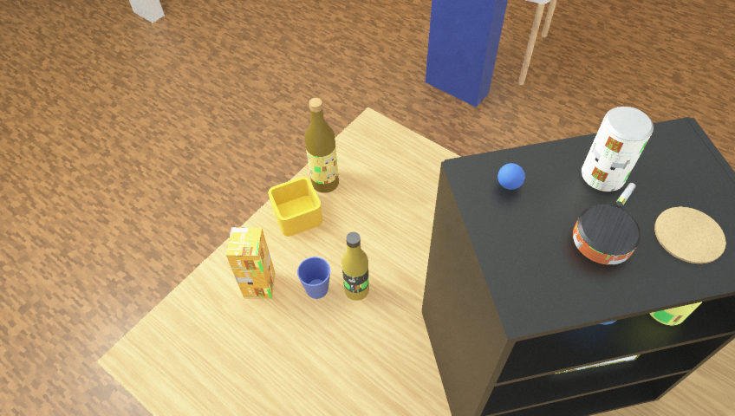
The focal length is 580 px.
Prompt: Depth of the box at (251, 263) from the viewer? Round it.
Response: 1.3 m.

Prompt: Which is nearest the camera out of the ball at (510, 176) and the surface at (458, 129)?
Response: The ball at (510, 176).

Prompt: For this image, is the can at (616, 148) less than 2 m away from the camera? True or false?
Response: True.

